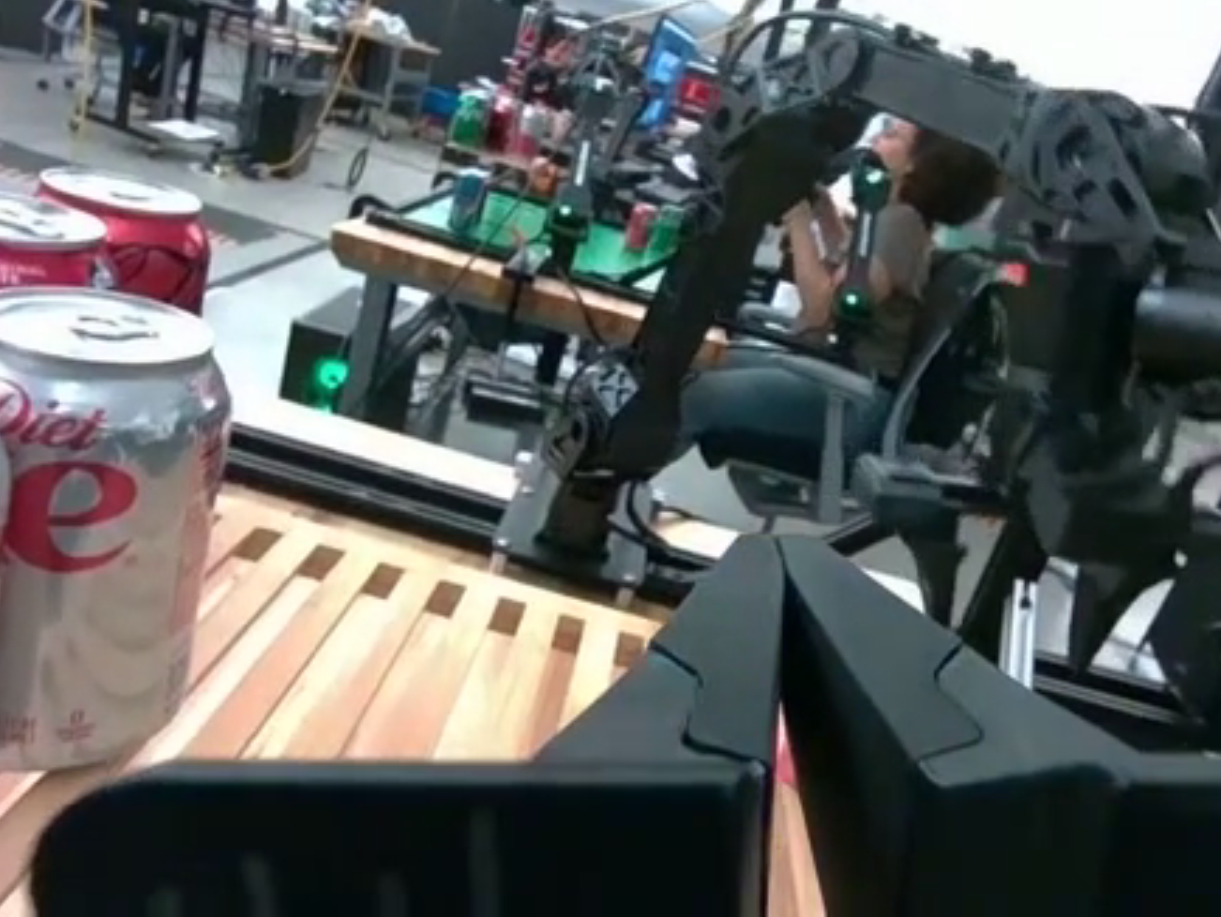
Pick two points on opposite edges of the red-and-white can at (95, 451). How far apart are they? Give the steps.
Actual span: about 13.2 cm
Opposite edges: (80, 291), (124, 750)
Span in pixels = sqrt((124 - 80)^2 + (750 - 291)^2) = 461 px
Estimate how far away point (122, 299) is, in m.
0.256
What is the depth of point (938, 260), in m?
2.072
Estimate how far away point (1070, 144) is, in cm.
41.6
